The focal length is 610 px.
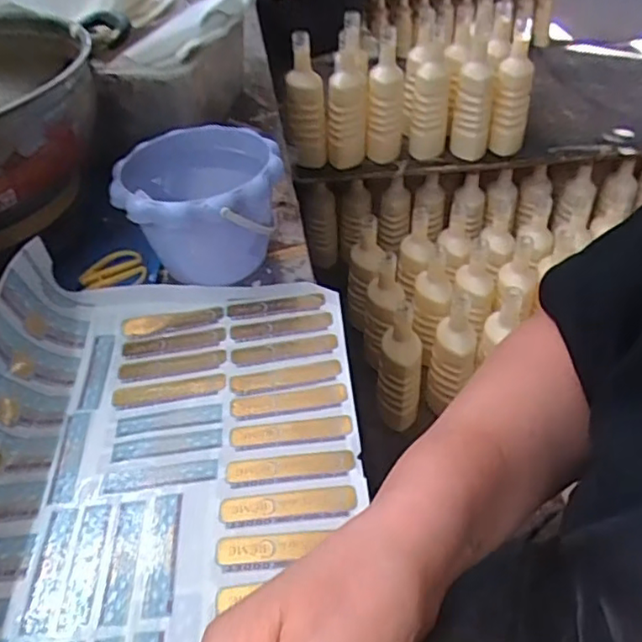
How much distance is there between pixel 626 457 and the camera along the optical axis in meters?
0.259

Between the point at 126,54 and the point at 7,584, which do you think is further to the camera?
the point at 126,54

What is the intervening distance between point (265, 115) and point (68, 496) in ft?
2.048

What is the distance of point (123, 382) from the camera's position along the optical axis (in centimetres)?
52.5

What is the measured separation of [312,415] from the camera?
1.602 feet

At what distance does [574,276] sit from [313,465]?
0.222m

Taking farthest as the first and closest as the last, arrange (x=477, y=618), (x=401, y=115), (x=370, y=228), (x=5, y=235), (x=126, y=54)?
(x=401, y=115), (x=370, y=228), (x=126, y=54), (x=5, y=235), (x=477, y=618)

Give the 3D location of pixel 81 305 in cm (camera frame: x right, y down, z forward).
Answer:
(-22.6, -1.5, 57.7)

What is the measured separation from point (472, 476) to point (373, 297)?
906mm

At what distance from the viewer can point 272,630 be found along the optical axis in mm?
209

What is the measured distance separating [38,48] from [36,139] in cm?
22.9

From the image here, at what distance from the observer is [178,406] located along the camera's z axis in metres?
0.502

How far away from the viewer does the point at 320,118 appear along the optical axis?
4.141 ft

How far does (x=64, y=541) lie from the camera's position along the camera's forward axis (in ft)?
1.371

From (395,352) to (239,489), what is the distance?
2.119 ft

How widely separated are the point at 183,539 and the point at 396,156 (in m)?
1.164

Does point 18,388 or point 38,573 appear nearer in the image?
point 38,573

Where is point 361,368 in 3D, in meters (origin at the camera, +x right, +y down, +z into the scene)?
(0.081, 0.094, 1.215)

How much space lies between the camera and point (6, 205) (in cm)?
51.4

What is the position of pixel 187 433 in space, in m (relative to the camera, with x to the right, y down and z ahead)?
(-0.104, 0.088, 0.479)

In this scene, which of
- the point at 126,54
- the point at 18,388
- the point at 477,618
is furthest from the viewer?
the point at 126,54

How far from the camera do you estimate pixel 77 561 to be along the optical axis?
1.331ft

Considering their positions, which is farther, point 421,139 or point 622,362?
point 421,139
